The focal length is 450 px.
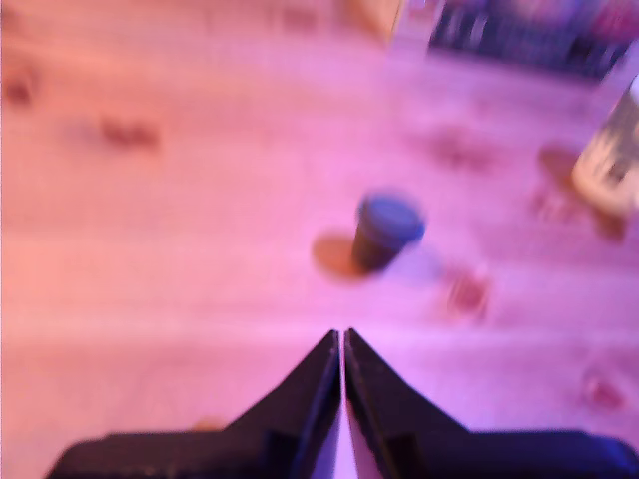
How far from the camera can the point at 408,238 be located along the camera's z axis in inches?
9.02

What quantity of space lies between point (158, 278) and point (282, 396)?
15.6cm

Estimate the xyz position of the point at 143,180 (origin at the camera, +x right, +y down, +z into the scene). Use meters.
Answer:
(-0.111, -0.041, 0.268)

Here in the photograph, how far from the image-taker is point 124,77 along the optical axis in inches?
13.06

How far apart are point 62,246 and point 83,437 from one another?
0.098m

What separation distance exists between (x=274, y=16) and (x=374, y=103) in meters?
0.165

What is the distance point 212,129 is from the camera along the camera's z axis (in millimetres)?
316

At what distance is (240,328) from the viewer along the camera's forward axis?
0.719 ft

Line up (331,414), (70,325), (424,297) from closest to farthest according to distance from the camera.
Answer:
1. (331,414)
2. (70,325)
3. (424,297)

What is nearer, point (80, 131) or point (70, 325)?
point (70, 325)

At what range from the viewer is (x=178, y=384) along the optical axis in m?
0.195

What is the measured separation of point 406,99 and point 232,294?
274 mm

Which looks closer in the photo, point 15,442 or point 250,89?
point 15,442

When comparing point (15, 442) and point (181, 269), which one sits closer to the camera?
point (15, 442)

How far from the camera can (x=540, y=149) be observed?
412 millimetres

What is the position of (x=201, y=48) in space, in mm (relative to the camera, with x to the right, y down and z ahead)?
(-111, -171, 387)

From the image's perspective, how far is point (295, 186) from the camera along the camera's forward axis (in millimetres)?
298

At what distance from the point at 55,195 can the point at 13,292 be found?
0.064 meters

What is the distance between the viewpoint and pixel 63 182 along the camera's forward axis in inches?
9.94

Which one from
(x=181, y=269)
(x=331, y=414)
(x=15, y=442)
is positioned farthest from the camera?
(x=181, y=269)

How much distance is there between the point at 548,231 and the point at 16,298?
32.9cm

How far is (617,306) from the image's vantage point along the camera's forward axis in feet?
0.973

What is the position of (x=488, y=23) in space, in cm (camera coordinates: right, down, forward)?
(16.1, -23.0, 46.3)
